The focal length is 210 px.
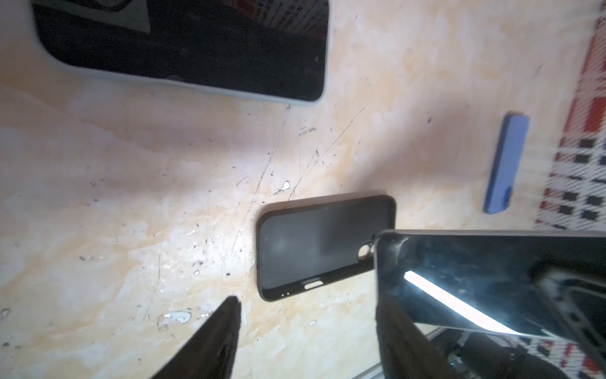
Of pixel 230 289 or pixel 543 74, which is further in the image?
pixel 543 74

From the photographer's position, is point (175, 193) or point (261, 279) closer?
point (175, 193)

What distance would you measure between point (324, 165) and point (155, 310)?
0.519 ft

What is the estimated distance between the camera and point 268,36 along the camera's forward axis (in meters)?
0.13

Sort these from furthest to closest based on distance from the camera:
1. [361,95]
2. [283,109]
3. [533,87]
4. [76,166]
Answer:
[533,87], [361,95], [283,109], [76,166]

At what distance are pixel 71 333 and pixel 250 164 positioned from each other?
0.14 metres

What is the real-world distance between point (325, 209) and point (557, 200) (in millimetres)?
636

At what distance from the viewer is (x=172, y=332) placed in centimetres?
15.5

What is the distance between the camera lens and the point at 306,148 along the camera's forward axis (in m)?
0.17

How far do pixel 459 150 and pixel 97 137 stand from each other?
13.86 inches

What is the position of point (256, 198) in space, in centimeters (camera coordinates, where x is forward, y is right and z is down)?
(16.2, -3.9, 0.7)

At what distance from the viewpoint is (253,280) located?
177 mm

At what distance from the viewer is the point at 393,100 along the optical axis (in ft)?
0.68

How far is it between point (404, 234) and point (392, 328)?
9.9cm

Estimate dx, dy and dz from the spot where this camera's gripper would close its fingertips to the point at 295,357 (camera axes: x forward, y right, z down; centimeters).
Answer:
(12.5, -1.2, 11.2)

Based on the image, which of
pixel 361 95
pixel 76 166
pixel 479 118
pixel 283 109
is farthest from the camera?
pixel 479 118

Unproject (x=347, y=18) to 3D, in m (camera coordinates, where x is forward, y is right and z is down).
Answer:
(0.167, 0.032, -0.123)

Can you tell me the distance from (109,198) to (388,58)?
22.9 cm

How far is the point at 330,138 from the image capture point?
0.18 metres

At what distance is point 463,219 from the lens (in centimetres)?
32.3

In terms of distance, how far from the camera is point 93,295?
0.13m

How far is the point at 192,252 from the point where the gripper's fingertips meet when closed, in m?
0.10

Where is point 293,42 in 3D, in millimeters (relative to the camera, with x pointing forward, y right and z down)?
(141, -10, -90)

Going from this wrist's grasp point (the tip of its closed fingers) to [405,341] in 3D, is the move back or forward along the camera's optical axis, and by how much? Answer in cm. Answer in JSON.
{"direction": "back", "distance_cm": 2.6}

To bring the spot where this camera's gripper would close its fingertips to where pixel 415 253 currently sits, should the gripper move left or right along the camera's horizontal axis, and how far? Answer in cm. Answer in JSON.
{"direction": "right", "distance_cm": 8.3}

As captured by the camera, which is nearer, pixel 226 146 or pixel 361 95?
pixel 226 146

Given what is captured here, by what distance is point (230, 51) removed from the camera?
0.13 metres
